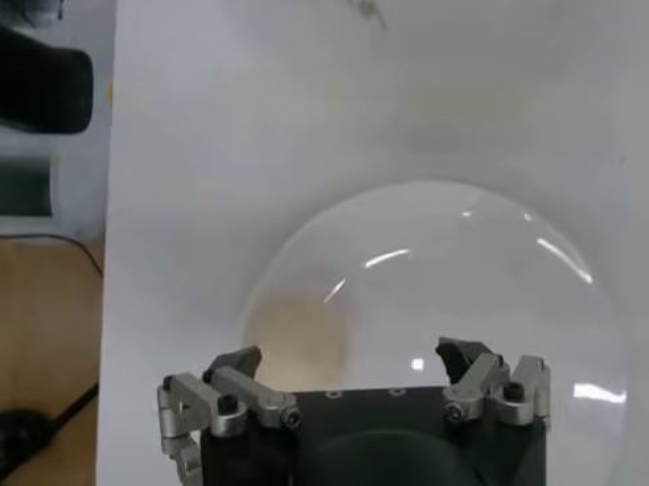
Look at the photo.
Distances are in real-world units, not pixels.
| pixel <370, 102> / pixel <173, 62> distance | 0.169 m |
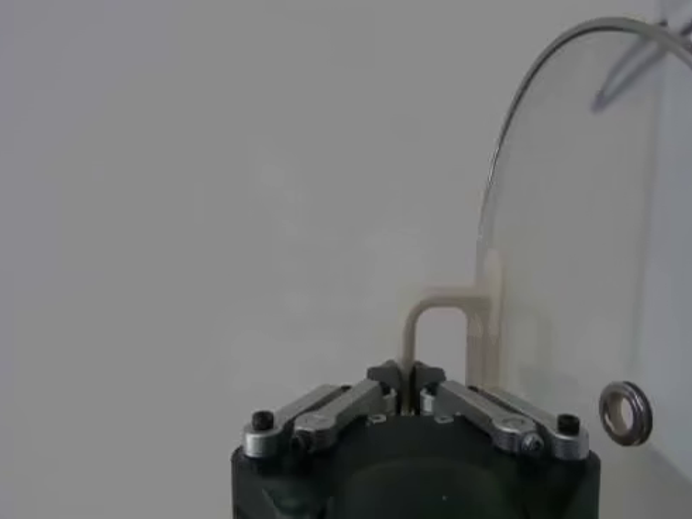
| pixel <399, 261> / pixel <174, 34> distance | 0.359 m |
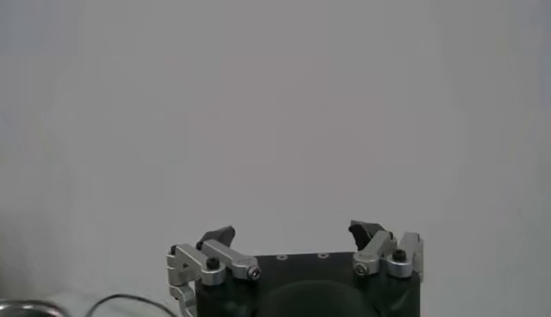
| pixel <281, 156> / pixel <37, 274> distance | 0.859 m |
